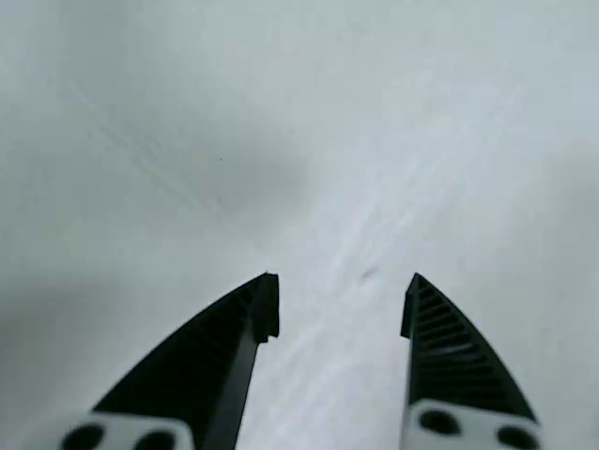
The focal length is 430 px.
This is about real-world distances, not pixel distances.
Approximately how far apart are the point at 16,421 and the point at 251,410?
0.08m

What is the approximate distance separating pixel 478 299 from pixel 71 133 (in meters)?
0.18

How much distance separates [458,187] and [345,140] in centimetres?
5.4

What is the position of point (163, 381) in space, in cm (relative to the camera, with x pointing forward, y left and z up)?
(8.8, 2.8, -3.2)

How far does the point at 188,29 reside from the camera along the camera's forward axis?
0.18 m

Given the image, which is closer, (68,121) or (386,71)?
(68,121)

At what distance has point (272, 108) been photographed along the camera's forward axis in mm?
180

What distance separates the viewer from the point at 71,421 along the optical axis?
74 mm

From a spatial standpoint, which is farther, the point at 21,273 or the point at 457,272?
the point at 457,272

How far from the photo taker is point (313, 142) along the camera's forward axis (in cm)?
18.2

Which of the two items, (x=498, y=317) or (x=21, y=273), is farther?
(x=498, y=317)

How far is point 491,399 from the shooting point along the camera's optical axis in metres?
0.08

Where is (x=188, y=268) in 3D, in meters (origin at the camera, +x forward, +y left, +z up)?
(0.166, 0.043, -0.017)

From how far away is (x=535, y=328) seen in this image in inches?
7.49

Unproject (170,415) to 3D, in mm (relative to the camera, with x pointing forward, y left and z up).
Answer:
(79, 24, -35)

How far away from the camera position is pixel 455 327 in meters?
0.10

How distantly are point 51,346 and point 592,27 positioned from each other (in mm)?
285

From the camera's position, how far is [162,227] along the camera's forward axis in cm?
16.6

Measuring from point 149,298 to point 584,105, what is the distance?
21.7 cm

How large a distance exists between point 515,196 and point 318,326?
4.21 inches

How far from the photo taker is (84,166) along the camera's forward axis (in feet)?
0.54
